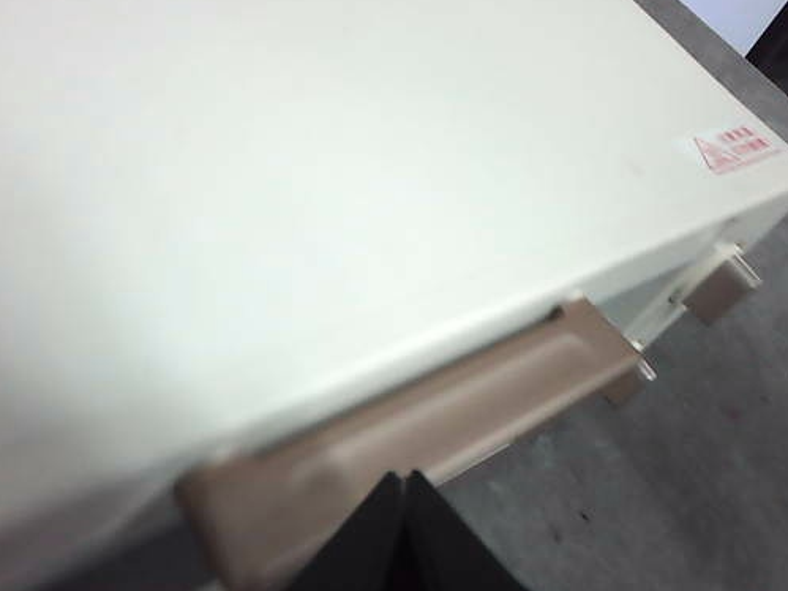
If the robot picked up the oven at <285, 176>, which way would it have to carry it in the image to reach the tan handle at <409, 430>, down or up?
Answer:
Down
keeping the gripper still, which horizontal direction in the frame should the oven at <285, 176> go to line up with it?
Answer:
Right
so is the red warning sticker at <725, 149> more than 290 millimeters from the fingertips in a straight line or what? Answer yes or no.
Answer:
No
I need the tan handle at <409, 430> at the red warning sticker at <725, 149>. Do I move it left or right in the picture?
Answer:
Right
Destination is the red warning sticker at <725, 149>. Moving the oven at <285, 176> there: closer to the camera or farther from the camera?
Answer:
Farther
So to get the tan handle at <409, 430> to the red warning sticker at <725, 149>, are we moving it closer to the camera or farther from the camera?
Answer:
Farther
